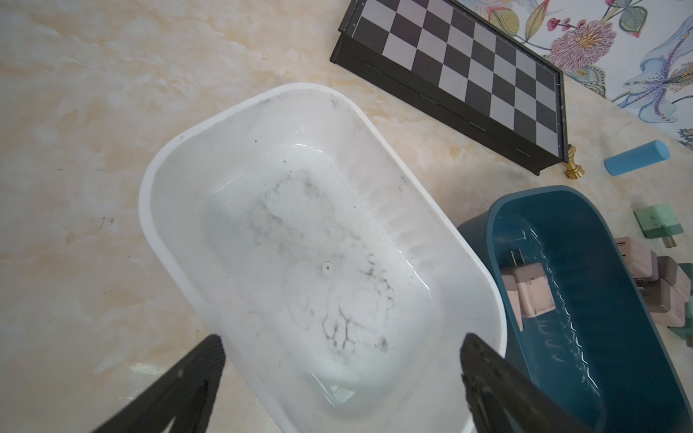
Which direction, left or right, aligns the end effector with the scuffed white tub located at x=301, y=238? Left.
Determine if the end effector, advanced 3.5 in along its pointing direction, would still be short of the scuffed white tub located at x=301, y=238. Yes.
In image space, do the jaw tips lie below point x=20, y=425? No.
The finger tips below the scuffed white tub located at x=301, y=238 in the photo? Yes.
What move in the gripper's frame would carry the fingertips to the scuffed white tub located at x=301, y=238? Left 1.5 in; down 1.2 in; forward 4.7 in.
